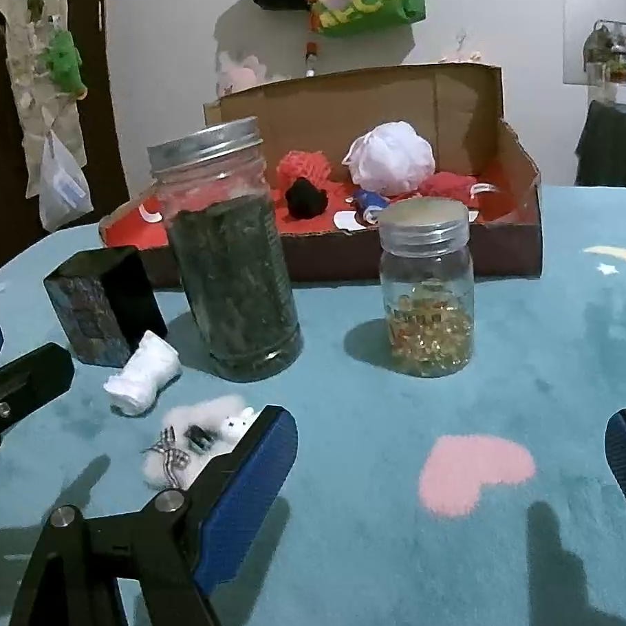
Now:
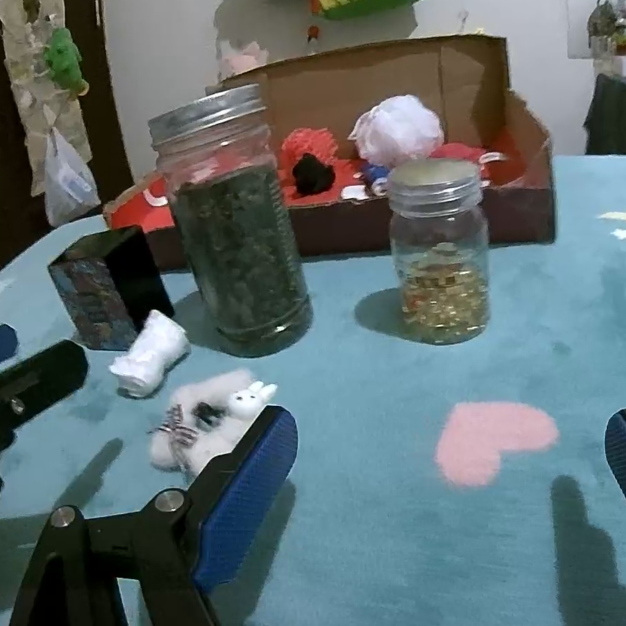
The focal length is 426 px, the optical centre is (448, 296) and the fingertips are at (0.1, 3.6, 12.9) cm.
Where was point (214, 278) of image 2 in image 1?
[208, 304]
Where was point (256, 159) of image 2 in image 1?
[252, 191]
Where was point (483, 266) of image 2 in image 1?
[468, 303]
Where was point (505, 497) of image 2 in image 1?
[484, 528]
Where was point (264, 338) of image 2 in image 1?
[255, 365]
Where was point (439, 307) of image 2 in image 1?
[425, 342]
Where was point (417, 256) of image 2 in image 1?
[405, 290]
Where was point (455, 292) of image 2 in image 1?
[441, 327]
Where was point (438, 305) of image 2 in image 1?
[424, 339]
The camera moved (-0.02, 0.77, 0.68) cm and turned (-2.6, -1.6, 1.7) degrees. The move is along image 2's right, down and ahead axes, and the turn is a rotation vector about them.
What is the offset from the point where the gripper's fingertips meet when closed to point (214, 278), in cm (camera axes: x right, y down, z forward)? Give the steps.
Same point in image 1: (208, 304)
Lens distortion: too large to triangulate
Depth ≈ 17.5 cm
Right of the camera ≈ -10.8 cm
Down from the camera ≈ -0.8 cm
Offset = (right, down, depth) − fingertips = (-10.8, -0.8, 17.5) − (0.1, 3.6, 12.9) = (-10.9, -4.4, 4.6) cm
Would closing now pinch that exact spot? no
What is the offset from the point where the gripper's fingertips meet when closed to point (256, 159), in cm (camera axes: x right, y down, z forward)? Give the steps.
Same point in image 1: (252, 191)
Lens distortion: too large to triangulate
Depth ≈ 16.5 cm
Right of the camera ≈ -8.4 cm
Down from the camera ≈ -6.0 cm
Offset = (right, down, depth) − fingertips = (-8.4, -6.0, 16.5) − (0.1, 3.6, 12.9) = (-8.5, -9.6, 3.6) cm
Would closing now pinch that exact spot? no
